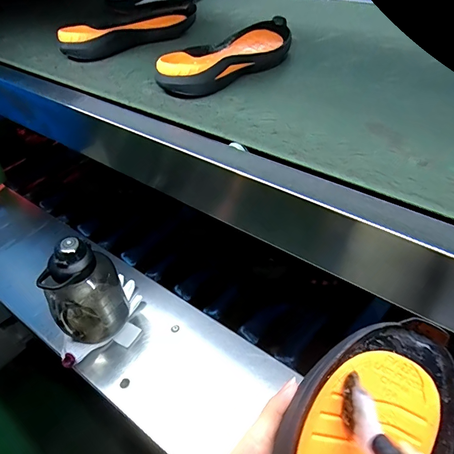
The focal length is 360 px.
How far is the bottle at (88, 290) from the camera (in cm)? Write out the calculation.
Edge pixels: (59, 241), (108, 340)
Actual size ≈ 20.4 cm
Size in pixels = √((108 − 59)² + (340 − 241)²) = 110 px
Distance = focal length × actual size ÷ size in pixels = 360 × 20.4 ÷ 110 = 66.8 cm
